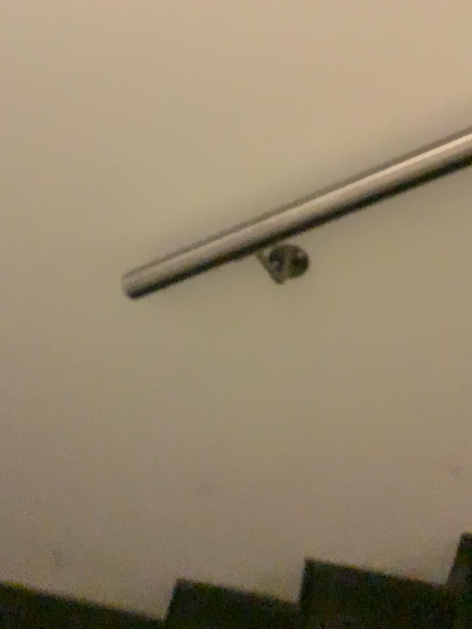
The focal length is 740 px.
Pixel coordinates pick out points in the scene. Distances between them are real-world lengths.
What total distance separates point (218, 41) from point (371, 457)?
2.45ft

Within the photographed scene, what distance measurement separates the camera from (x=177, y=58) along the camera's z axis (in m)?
0.91

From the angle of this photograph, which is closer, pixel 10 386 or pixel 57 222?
pixel 57 222

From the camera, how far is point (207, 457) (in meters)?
1.37

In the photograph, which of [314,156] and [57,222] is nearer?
[314,156]

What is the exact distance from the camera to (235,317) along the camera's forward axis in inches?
45.4

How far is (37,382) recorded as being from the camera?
4.36 ft

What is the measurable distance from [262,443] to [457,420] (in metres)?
0.33

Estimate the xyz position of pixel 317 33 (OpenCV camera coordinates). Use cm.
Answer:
(10, -33, 85)

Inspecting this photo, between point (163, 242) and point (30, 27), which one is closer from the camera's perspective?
point (30, 27)

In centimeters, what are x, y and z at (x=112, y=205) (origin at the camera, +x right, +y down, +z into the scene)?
(-18, -16, 107)

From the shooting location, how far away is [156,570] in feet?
5.38

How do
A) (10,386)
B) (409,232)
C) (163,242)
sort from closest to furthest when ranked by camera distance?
(409,232) → (163,242) → (10,386)

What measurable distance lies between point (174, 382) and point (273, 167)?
0.45 metres

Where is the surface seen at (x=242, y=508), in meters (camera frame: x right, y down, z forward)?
(0.01, 0.37, 1.44)

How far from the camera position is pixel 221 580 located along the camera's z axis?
5.28ft

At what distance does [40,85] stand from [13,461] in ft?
2.69

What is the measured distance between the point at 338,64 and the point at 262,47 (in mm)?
93

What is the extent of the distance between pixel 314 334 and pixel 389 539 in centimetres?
50

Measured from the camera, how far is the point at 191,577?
5.35 ft

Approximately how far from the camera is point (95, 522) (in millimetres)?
1571

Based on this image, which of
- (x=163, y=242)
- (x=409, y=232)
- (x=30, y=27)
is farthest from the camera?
(x=163, y=242)

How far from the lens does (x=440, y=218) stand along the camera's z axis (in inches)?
38.5
